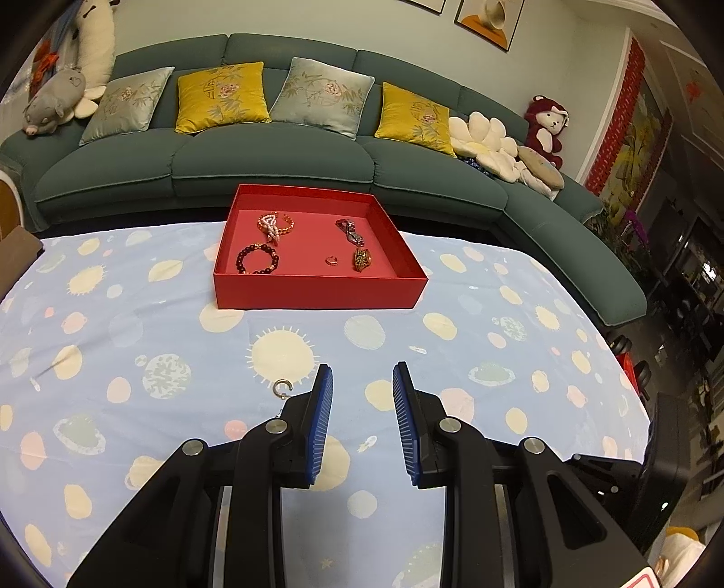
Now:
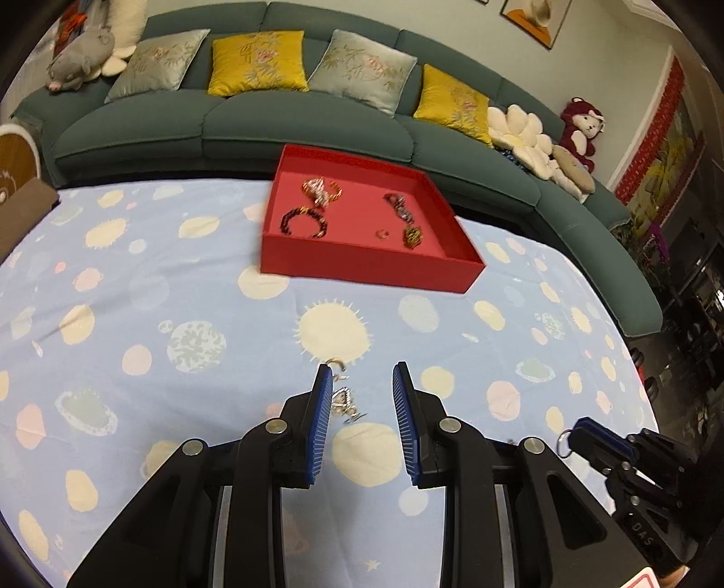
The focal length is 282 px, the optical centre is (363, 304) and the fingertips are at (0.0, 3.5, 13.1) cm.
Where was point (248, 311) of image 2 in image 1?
[209, 343]
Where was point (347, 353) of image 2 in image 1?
[294, 373]
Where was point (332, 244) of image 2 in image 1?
[282, 277]
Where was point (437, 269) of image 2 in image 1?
[383, 288]
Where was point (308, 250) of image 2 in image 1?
[261, 284]
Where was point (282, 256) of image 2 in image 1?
[236, 292]
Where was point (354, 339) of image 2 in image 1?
[301, 361]
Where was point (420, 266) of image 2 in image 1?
[366, 287]
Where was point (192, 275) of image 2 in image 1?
[160, 314]
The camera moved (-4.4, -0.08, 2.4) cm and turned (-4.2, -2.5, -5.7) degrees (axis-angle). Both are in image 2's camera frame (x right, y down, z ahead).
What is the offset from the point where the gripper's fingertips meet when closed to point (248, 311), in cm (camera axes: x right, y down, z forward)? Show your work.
Match in image 1: (209, 343)
Lens distortion: too large to triangulate
Depth ≈ 22.8 cm
Right of the camera ≈ -9.9 cm
Down from the camera ≈ 0.6 cm
From the fingertips = (right, down, depth) - fingertips = (-9.9, 0.6, 22.8) - (0.0, 3.5, 13.1) = (-9.9, -2.9, 9.7) cm
Between the fingers? no
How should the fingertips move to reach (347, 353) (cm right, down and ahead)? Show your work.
Match in image 1: (294, 373)
Lens distortion: small
Corrected for the turn = (294, 373) rotated by (4.2, 2.5, 5.7) degrees = (302, 345)
Disparity in x = 302 - 347 = -45 px
Pixels from centre = 302 - 363 = -61 px
Depth = (focal length × move right - pixels from centre × move ahead) / disparity = (282 × (-4.4) - (-61) × 2.4) / (-45) = (-1240.8 - (-146.4)) / (-45) = -1094.4 / (-45) = 24.3 cm
Right of the camera = (x - centre x) × depth / focal length = (347 - 363) × 24.3 / 282 = -1.4 cm
Down from the camera = (y - centre y) × depth / focal length = (353 - 304) × 24.3 / 282 = 4.2 cm
From the fingertips = (right, down, depth) - fingertips = (-1.4, 4.2, 24.3) - (0.0, 3.5, 13.1) = (-1.4, 0.7, 11.2) cm
Between the fingers? no
